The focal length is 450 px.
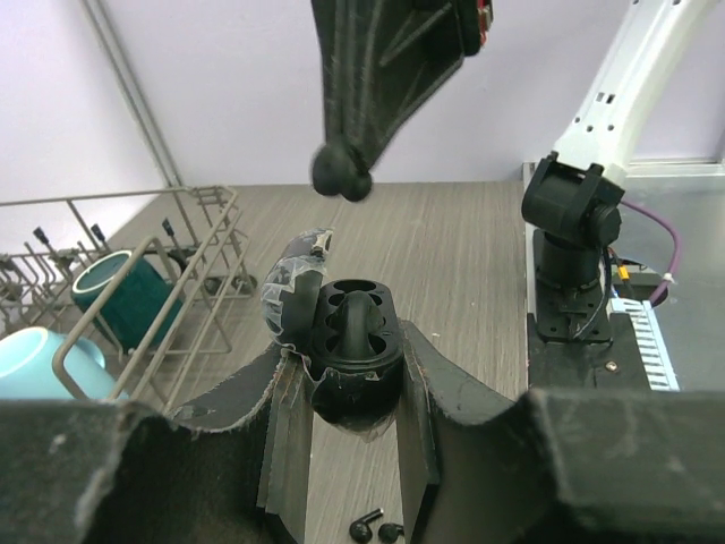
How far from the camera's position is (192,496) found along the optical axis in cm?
4.9

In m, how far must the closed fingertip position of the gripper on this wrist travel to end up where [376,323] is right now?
0.035

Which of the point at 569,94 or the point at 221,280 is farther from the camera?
the point at 569,94

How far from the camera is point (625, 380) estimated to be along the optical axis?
0.408m

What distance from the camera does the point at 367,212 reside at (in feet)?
2.360

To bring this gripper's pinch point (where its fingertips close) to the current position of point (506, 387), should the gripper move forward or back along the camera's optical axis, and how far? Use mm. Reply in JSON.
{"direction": "forward", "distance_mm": 278}

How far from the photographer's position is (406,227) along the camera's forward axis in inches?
26.27

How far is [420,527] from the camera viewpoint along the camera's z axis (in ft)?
0.273

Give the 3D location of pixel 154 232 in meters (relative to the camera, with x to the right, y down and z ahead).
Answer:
(-0.363, -0.072, 0.769)

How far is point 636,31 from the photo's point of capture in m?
0.386

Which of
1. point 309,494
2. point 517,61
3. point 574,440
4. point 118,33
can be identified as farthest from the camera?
point 118,33

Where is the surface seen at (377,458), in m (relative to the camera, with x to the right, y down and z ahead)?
(0.012, 0.161, 0.389)

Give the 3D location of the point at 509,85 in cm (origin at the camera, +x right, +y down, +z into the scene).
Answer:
(22.4, -29.1, 68.1)

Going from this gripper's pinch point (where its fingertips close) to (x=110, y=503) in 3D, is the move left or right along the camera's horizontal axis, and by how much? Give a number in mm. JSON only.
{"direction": "left", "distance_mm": 16}

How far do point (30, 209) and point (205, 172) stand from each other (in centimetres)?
32.9

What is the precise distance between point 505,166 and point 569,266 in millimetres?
340

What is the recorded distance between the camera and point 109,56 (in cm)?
80.2

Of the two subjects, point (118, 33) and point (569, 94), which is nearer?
point (569, 94)

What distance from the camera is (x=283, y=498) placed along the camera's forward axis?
8.4 centimetres

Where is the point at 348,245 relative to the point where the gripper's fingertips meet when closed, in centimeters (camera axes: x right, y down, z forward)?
(-1.9, -6.1, 50.5)

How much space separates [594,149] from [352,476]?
0.366 metres

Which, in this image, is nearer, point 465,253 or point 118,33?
point 465,253

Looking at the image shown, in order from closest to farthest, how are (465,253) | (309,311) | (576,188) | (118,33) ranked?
(309,311) < (576,188) < (465,253) < (118,33)

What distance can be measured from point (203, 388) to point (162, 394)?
4.2cm

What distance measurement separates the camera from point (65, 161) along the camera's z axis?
29.17 inches

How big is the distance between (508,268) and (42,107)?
756mm

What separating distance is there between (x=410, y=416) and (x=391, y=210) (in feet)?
2.083
